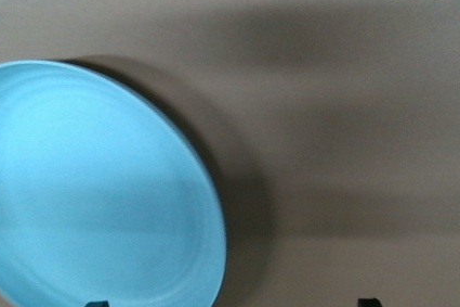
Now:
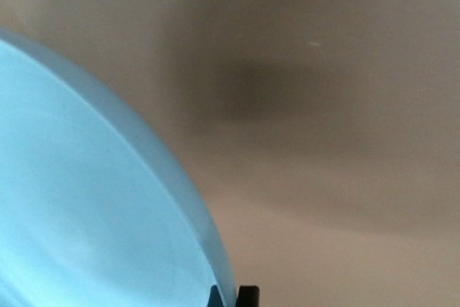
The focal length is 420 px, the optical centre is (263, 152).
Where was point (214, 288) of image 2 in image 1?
on the gripper
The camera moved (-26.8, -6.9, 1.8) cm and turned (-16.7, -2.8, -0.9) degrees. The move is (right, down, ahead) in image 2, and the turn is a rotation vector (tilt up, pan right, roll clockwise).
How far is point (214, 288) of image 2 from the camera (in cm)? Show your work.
In image 1: it moves with the camera, so can't triangulate
Depth by eye ≈ 15.1 cm
